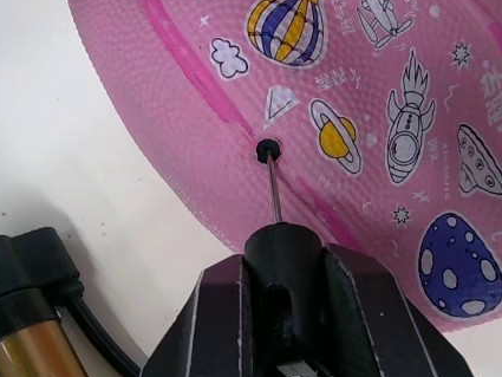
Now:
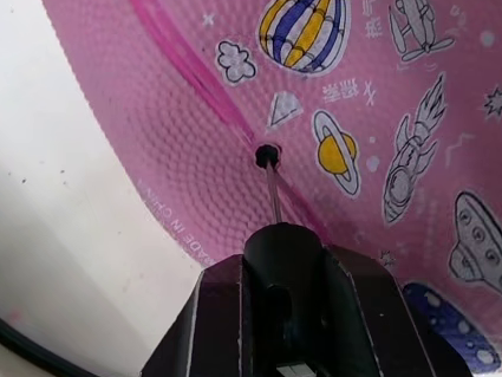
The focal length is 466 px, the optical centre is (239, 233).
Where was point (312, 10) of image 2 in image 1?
[294, 12]
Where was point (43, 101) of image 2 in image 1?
[84, 157]
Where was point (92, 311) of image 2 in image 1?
[135, 337]
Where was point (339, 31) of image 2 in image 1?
[319, 31]
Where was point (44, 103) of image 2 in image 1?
[85, 159]
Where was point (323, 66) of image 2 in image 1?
[311, 59]
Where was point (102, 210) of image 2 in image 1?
[139, 245]
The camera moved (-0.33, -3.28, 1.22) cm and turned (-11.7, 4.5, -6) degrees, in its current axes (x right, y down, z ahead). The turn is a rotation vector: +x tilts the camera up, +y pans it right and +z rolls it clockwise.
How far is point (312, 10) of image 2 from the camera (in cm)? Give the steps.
Same point in image 1: (294, 12)
Lens distortion: small
With the camera's turn undone = (294, 12) rotated by (11.7, -4.5, 6) degrees = (293, -110)
Shift in y = -110 − 10 = -120 px
Pixels from centre = -110 − 233 = -343 px
Depth = (focal length × move down − pixels from centre × move ahead) ÷ shift = (466 × (-3.28) − (-343) × 1.22) ÷ (-120) = (-1528.48 − (-418.46)) ÷ (-120) = -1110.02 ÷ (-120) = 9.3 cm
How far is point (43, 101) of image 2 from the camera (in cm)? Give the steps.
Same point in image 1: (84, 157)
Lens distortion: small
With the camera's turn undone = (84, 157) rotated by (11.7, -4.5, 6) degrees = (46, 31)
Shift in y = 31 − 101 = -70 px
Pixels from centre = 31 − 233 = -202 px
Depth = (focal length × move down − pixels from centre × move ahead) ÷ shift = (466 × (-3.28) − (-202) × 1.22) ÷ (-70) = (-1528.48 − (-246.44)) ÷ (-70) = -1282.04 ÷ (-70) = 18.3 cm
